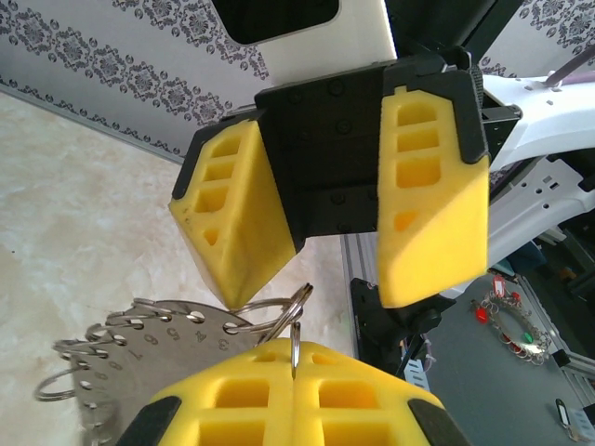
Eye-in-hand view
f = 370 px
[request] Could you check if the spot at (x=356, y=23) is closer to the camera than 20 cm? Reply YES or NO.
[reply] YES
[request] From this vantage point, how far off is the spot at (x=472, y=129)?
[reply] 9.3 cm
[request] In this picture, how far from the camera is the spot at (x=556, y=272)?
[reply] 338.0 cm
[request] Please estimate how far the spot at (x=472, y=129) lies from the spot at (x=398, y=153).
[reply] 1.9 cm
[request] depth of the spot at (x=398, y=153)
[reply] 9.6 cm
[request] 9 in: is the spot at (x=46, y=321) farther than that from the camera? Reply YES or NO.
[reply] YES
